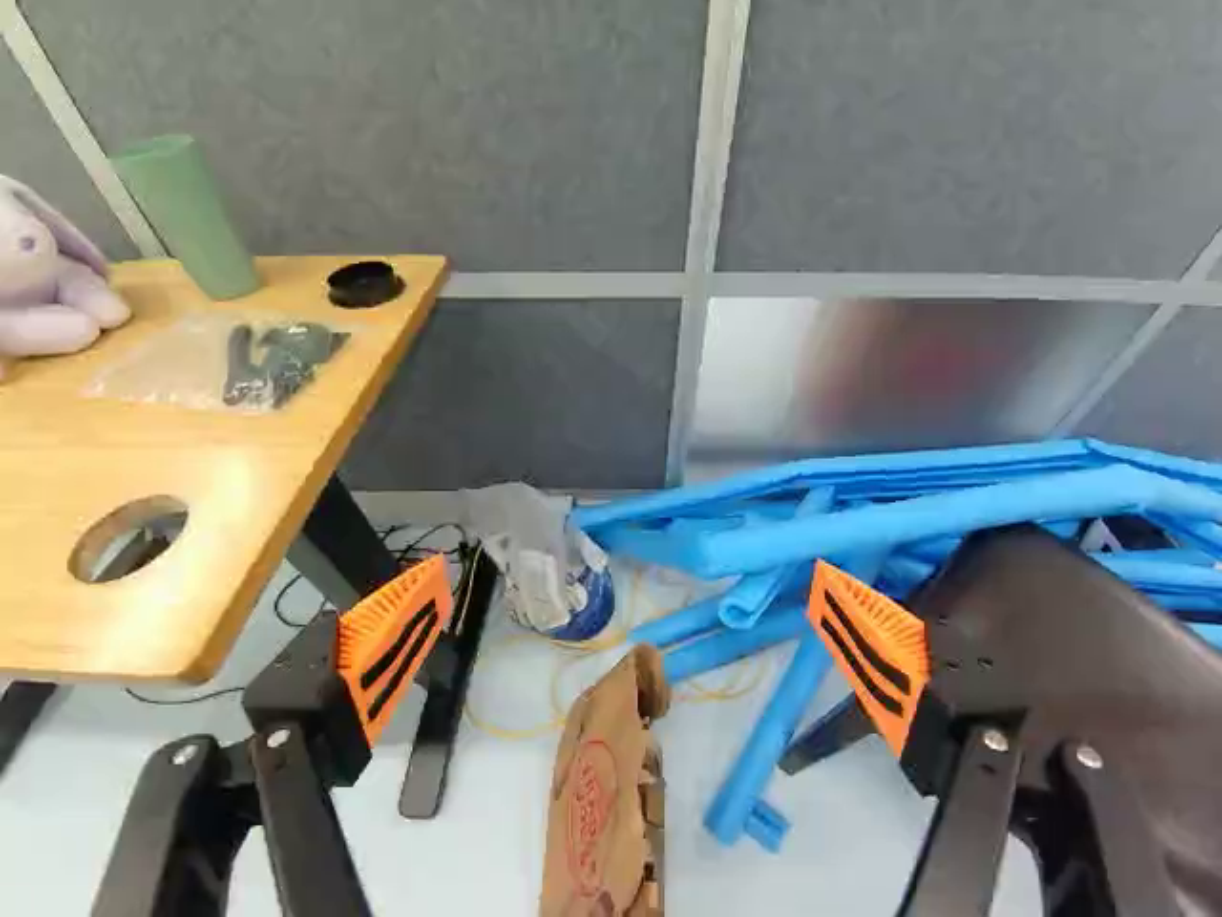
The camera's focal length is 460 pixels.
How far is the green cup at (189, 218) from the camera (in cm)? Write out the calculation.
Physical size ≈ 7.5 cm
Edges: (159, 234), (221, 203)
Size in pixels = √((221 − 159)² + (234 − 203)²) = 69 px
Distance = focal length × physical size ÷ size in pixels = 460 × 7.5 ÷ 69 = 50.0 cm
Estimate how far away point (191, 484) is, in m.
0.371
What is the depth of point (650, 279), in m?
0.725
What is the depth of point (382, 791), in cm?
81.1
